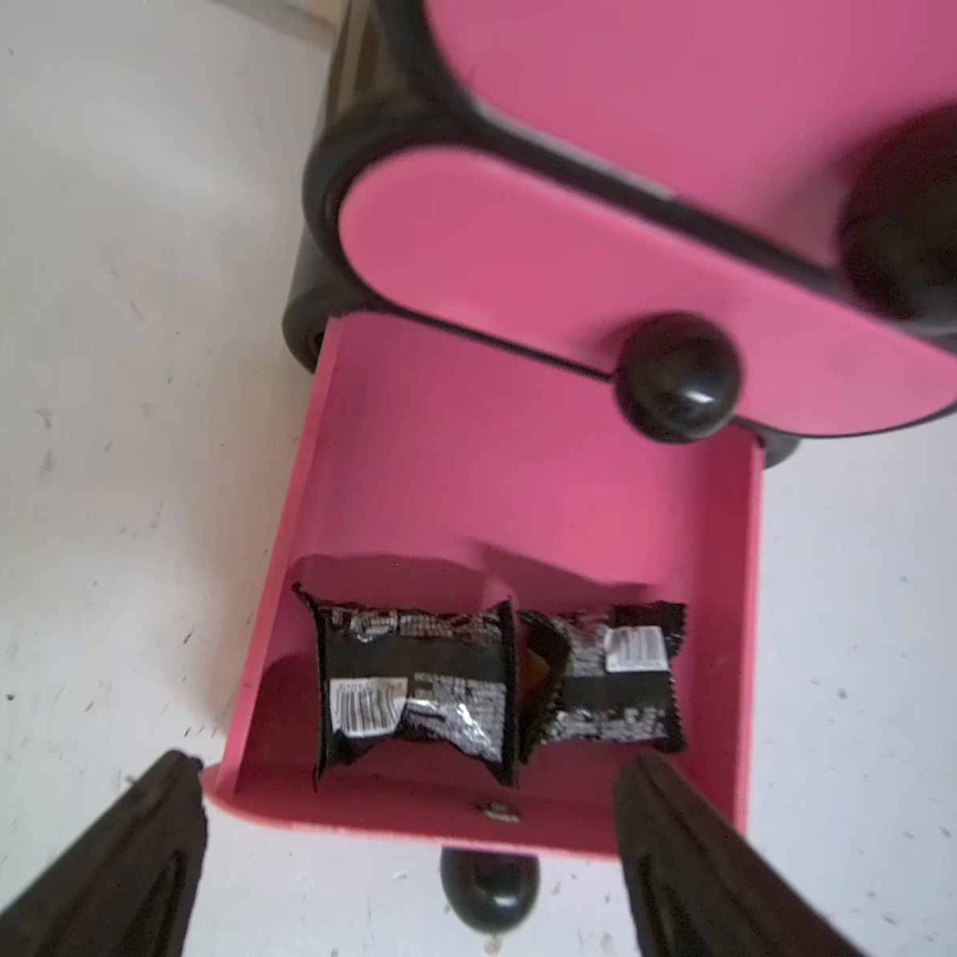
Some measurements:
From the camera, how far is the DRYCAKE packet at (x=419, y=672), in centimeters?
15.7 centimeters
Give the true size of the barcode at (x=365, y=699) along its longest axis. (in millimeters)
21 millimeters
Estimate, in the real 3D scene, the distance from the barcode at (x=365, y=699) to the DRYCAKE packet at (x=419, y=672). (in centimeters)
1.7 centimeters
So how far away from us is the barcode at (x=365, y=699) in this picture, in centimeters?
15.3 centimeters
